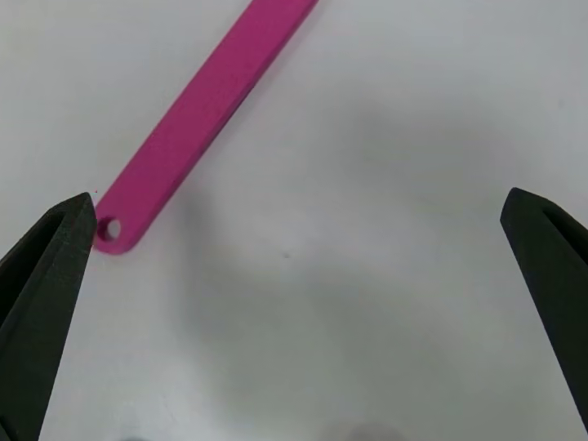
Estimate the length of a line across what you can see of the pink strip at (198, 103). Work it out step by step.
True size ≈ 1.9 cm
Edge pixels: (182, 91), (224, 123)
Size in pixels = √((224 - 182)² + (123 - 91)²) = 53 px
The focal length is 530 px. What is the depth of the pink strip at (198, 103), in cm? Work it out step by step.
Distance = focal length · true size / size in pixels = 530 · 1.9 / 53 = 19.0 cm
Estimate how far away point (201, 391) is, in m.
0.177
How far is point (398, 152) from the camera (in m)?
0.186
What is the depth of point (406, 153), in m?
0.186
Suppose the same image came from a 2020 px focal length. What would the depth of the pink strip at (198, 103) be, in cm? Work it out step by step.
Distance = focal length · true size / size in pixels = 2020 · 1.9 / 53 = 72.4 cm
